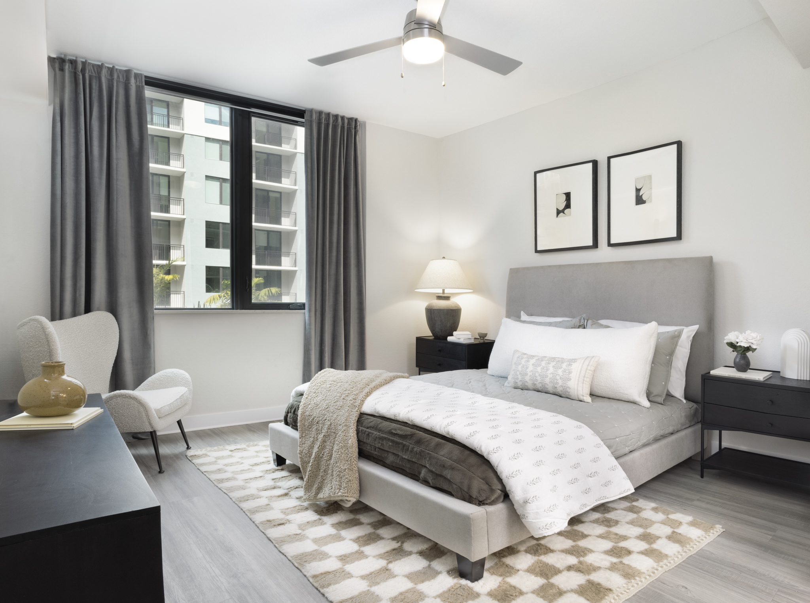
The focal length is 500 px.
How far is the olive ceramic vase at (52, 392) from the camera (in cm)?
143.9
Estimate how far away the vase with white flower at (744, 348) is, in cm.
273.8
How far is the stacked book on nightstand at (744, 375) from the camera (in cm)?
271.5
